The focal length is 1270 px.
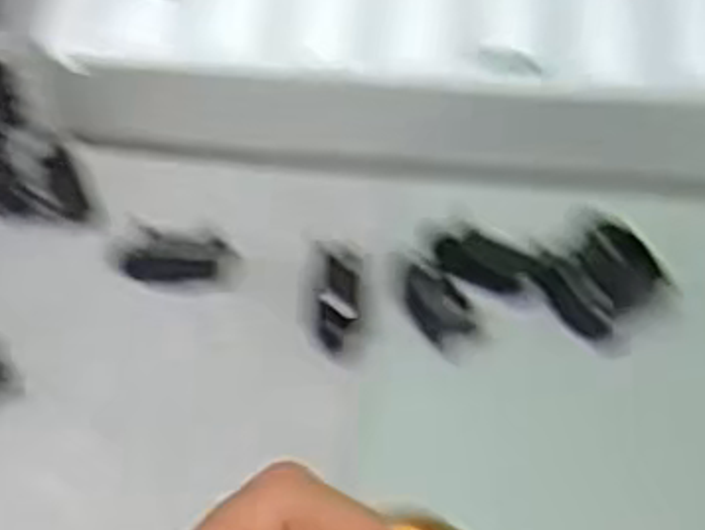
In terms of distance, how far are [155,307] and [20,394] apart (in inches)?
1.93

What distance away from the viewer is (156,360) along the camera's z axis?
39.1 cm

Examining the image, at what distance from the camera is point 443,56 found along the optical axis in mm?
438

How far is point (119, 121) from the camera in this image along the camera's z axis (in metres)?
0.44

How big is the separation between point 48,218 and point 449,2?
0.16m

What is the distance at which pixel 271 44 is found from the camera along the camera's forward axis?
44.2cm

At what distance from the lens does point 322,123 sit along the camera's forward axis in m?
0.42

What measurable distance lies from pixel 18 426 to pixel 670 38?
252mm

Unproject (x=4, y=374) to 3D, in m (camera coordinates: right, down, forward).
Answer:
(-0.105, 0.033, 0.384)

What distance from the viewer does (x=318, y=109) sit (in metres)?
0.42

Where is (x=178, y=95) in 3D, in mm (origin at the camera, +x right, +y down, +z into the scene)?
(-60, -58, 432)

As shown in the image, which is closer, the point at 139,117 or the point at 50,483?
the point at 50,483

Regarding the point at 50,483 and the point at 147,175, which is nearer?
the point at 50,483

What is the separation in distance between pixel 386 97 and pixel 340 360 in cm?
8.9

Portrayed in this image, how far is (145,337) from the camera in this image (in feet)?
1.29

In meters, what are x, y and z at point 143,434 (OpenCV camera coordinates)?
(-0.062, 0.050, 0.377)

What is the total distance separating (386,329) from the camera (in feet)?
1.29

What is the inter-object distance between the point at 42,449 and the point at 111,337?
0.136 feet

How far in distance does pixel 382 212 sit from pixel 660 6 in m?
0.13

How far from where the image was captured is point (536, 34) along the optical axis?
1.461ft
